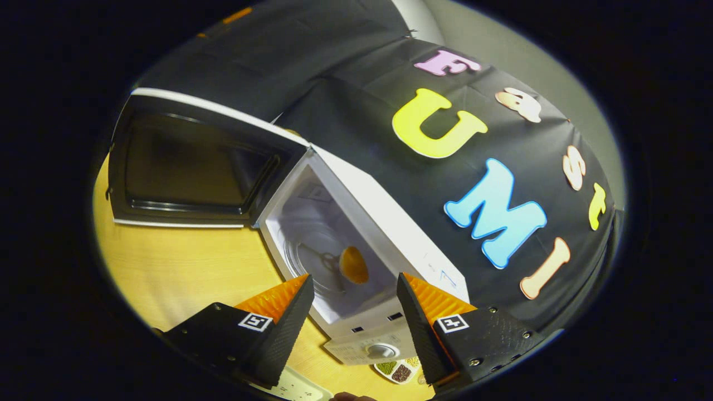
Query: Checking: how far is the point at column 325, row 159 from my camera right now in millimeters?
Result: 272
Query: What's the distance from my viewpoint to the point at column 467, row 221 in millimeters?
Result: 490
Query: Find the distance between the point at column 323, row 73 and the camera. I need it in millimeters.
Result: 633
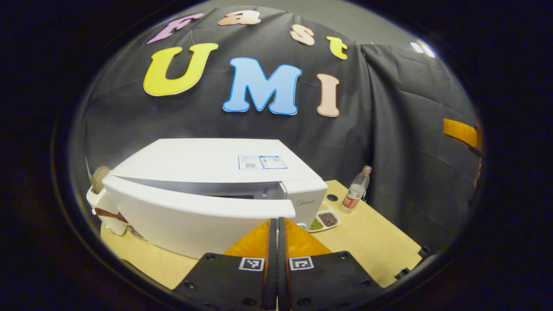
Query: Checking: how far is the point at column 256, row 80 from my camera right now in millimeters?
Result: 530
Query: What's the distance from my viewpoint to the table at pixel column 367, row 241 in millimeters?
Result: 323
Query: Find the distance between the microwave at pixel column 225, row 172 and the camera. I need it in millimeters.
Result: 216
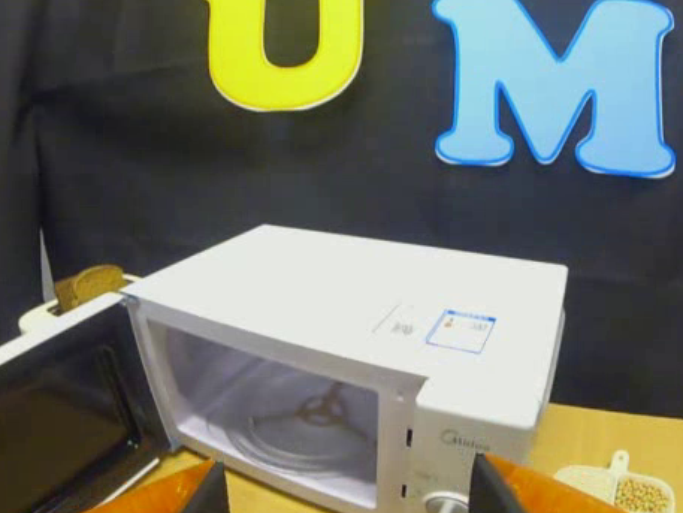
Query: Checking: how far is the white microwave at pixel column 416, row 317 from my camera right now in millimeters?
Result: 385
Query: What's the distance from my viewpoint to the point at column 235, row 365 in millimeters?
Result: 583
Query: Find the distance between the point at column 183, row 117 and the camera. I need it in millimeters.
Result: 770
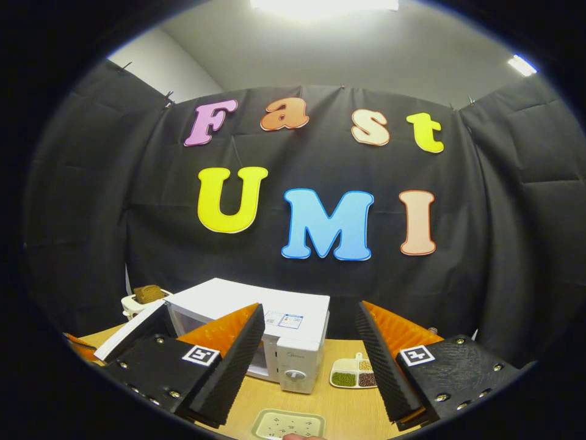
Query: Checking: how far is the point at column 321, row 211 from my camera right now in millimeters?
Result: 709
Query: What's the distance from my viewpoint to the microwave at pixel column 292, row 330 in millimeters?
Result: 329
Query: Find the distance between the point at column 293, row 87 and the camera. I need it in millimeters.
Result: 800
